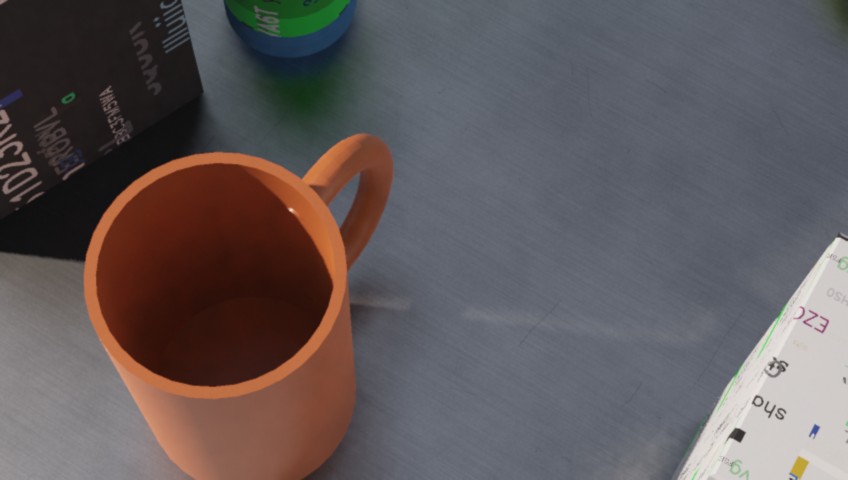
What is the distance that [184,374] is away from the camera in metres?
0.50

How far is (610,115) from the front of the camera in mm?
537

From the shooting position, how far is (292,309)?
0.51m

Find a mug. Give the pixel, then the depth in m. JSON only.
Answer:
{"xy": [238, 305], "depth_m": 0.506}

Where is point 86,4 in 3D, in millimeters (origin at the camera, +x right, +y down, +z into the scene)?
(-97, -67, 447)

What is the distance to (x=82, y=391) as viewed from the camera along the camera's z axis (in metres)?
0.50

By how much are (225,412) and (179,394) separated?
0.02 metres

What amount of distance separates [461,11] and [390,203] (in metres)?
0.08

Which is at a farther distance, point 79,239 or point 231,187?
point 79,239

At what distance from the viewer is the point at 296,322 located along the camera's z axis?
0.50 meters

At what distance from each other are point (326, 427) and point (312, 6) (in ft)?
0.47

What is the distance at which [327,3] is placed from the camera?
1.700 feet

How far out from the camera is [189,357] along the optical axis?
499 mm

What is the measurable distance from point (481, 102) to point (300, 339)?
0.346 ft

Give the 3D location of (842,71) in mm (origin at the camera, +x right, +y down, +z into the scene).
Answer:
(146, -59, 545)

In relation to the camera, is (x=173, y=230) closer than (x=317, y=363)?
No

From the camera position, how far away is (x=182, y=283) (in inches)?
18.69

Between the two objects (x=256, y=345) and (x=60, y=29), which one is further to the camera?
(x=256, y=345)
